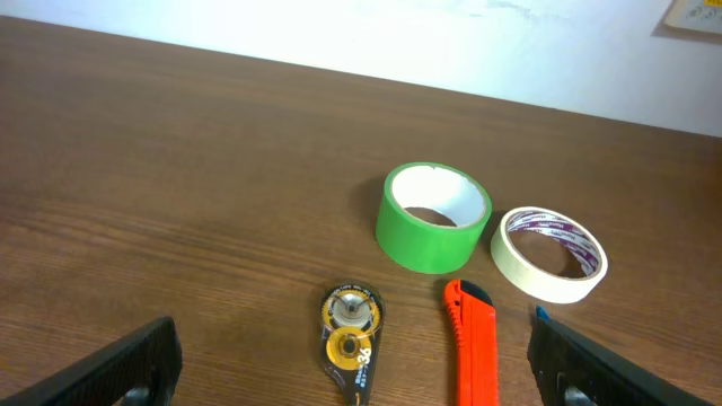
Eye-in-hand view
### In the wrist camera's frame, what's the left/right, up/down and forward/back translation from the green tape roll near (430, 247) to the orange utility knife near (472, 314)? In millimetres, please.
right by 26 mm, down by 45 mm, back by 21 mm

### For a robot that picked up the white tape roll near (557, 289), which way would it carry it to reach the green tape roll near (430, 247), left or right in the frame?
left

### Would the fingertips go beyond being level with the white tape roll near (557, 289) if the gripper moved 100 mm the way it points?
no

